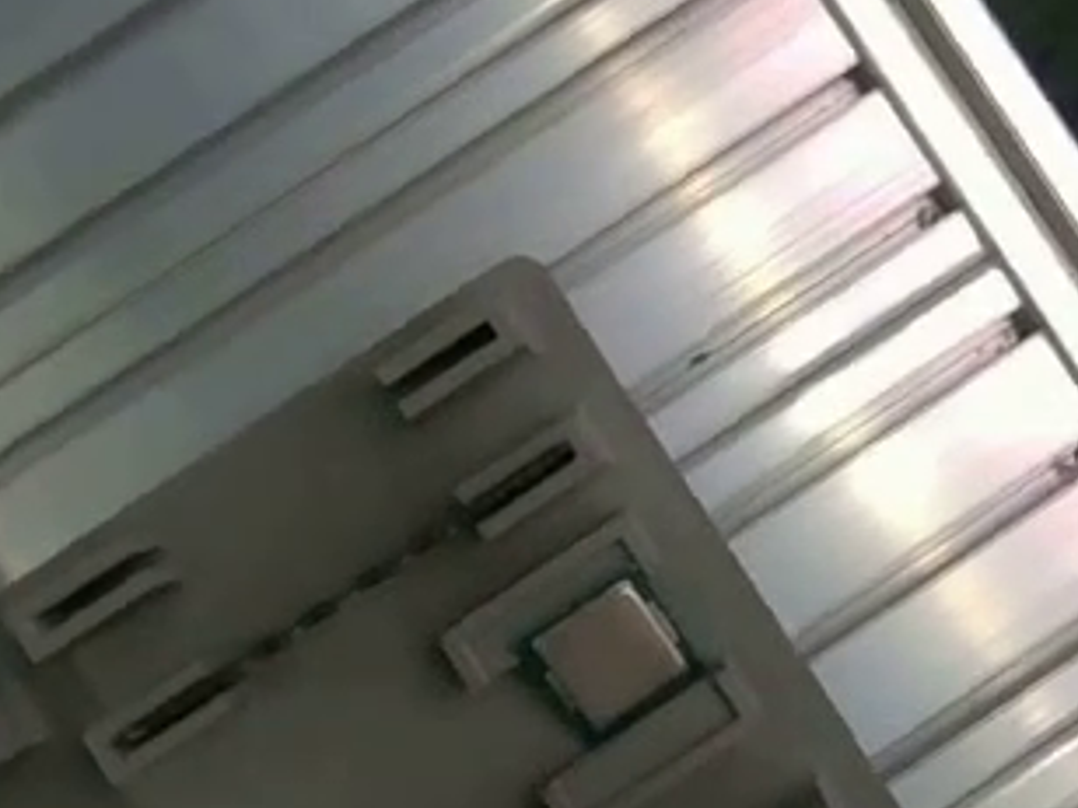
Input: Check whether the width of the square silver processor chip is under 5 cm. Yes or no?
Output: yes
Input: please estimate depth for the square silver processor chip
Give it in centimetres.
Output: 35.8 cm
